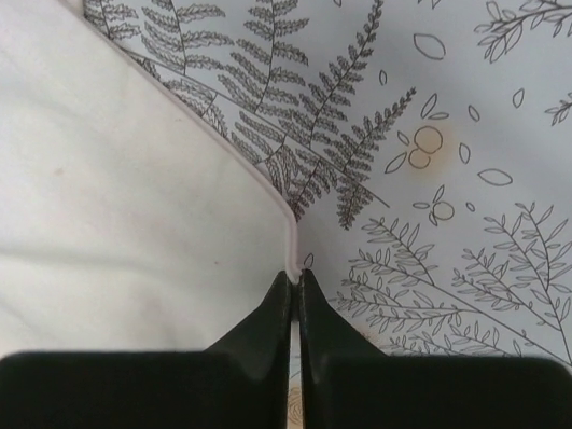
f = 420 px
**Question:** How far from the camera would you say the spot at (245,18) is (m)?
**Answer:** 0.124

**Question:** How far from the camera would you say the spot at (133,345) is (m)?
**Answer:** 0.172

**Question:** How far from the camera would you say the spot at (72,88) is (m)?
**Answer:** 0.138

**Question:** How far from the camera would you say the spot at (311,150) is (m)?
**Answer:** 0.136

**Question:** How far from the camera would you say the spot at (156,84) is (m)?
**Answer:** 0.135

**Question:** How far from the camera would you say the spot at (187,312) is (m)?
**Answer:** 0.163

